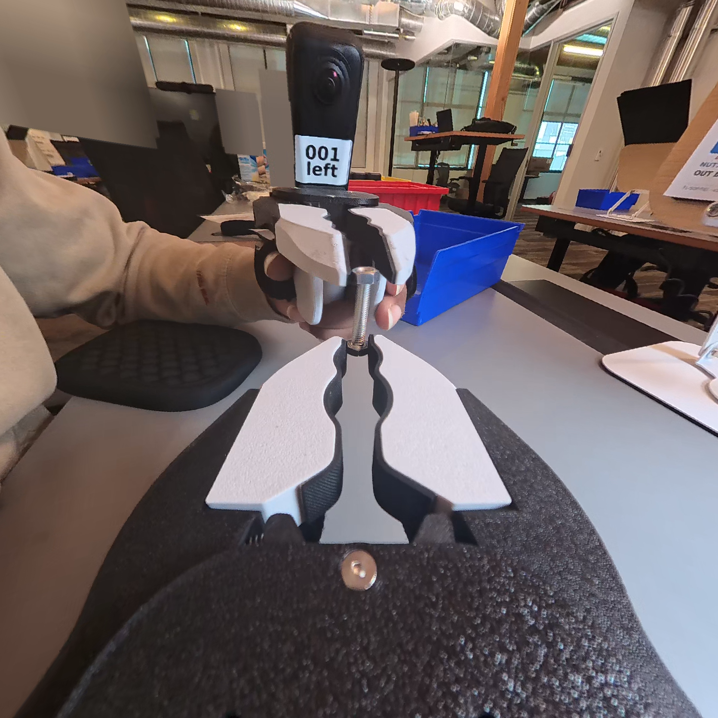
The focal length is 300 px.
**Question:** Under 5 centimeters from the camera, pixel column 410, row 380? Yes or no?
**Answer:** No.

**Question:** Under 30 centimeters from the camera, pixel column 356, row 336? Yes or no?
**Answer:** Yes.

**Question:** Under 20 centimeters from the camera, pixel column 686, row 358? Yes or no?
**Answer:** No.

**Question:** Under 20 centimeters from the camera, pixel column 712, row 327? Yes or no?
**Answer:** No.

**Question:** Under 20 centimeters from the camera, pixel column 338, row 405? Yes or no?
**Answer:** Yes.

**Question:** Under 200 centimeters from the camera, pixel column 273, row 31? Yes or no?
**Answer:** No.

